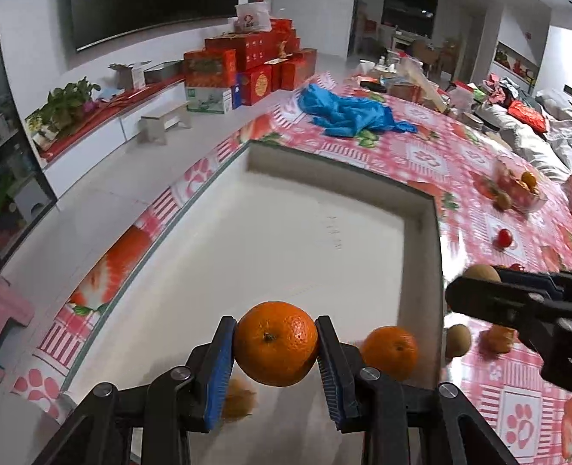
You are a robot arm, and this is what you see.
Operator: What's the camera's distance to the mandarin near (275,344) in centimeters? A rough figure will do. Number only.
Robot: 9
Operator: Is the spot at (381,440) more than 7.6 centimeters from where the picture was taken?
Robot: No
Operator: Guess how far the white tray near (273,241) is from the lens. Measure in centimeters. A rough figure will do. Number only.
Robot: 23
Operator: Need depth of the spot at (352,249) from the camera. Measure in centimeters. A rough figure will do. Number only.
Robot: 23
